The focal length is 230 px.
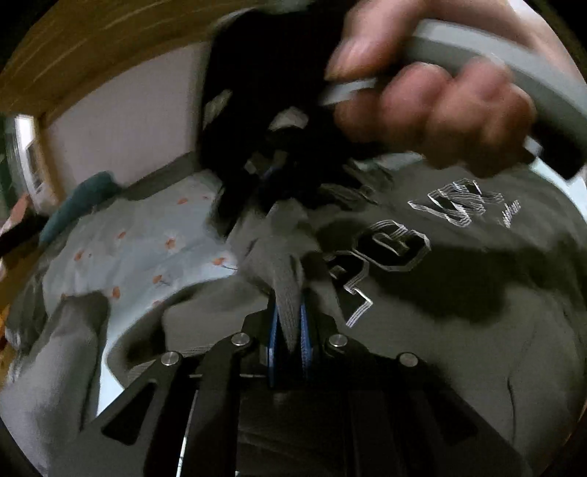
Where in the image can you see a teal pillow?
(84, 198)

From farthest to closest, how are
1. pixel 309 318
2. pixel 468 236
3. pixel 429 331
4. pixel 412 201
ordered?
1. pixel 412 201
2. pixel 468 236
3. pixel 429 331
4. pixel 309 318

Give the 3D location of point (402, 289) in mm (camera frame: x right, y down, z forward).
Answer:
(108, 43, 198)

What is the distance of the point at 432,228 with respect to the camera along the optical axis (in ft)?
0.88

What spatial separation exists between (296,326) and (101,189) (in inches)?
36.34

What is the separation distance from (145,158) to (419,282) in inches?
46.63

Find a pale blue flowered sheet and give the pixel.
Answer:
(147, 250)

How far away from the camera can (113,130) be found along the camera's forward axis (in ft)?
2.48

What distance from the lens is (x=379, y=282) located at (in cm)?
21.3

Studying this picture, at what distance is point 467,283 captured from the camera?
0.17 metres

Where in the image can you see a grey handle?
[474,43]

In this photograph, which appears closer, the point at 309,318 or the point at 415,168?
the point at 309,318

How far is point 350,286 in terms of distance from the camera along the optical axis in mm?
217

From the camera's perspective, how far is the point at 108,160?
2.609 feet

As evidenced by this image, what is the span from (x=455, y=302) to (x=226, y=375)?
0.662 feet

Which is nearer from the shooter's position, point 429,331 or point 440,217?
point 429,331

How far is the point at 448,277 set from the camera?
0.625 ft

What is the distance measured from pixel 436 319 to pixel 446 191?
0.976 feet

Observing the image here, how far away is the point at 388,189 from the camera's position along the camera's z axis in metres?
0.41

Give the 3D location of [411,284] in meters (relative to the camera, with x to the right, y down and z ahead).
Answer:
(0.119, 0.039, 0.200)

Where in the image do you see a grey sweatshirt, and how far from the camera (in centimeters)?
(459, 330), 14.1 centimeters
